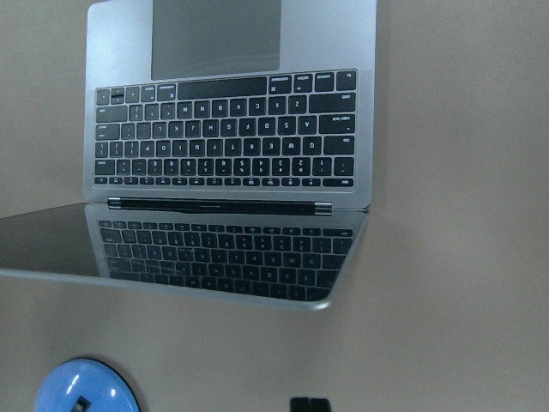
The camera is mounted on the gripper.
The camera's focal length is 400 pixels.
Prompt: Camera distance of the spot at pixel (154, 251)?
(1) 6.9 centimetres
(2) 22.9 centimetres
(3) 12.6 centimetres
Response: 2

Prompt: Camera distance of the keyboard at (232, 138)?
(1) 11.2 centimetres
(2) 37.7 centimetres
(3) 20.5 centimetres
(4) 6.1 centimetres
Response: 2

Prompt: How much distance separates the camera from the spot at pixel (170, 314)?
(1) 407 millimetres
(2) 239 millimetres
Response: 1

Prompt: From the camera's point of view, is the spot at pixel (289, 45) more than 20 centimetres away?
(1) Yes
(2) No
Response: 1

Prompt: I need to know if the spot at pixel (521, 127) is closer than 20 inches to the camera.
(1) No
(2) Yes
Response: 2

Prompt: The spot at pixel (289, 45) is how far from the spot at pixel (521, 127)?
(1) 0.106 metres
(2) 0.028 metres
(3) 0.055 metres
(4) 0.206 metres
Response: 4

